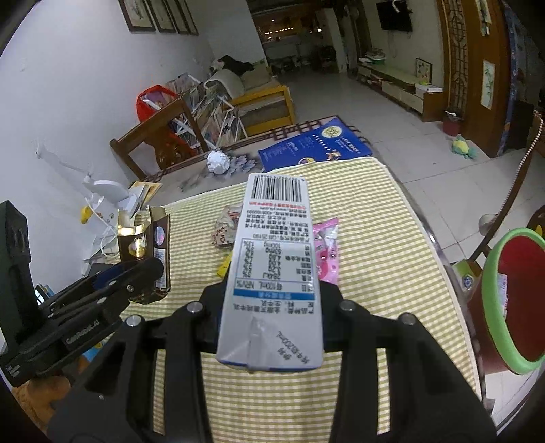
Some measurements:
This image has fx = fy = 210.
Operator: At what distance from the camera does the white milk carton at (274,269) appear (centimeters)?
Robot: It's roughly 8.6 centimeters from the lens.
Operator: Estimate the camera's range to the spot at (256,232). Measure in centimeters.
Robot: Estimated at 10.0 centimeters.
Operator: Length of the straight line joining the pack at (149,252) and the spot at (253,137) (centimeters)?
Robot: Around 58.9 centimeters.
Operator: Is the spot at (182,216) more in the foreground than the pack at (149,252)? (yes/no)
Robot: No
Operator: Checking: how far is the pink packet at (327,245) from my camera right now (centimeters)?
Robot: It's roughly 29.5 centimeters from the lens.
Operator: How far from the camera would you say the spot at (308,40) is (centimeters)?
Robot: The depth is 406.0 centimeters.
